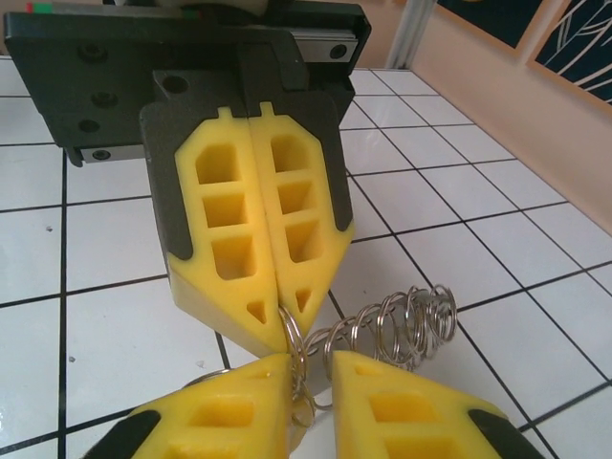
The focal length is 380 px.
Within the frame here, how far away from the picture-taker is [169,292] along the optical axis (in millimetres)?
296

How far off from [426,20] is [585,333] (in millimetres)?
657

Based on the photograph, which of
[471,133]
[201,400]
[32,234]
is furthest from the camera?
[471,133]

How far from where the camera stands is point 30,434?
214 millimetres

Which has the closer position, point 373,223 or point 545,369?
point 545,369

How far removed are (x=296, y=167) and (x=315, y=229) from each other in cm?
1.9

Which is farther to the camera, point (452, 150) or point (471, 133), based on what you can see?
point (471, 133)

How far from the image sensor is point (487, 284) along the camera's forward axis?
0.37 metres

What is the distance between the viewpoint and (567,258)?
0.43m

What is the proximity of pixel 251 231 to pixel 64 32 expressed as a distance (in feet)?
0.22

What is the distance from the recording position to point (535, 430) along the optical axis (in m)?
0.28

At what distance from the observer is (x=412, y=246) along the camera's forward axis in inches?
15.37

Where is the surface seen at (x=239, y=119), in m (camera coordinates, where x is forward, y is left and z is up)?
(0.101, 0.018, 0.031)

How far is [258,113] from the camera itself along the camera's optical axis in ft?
0.33

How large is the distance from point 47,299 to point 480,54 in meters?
0.72

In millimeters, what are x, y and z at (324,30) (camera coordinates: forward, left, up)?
(128, -6, 70)

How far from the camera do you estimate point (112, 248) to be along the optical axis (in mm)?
314
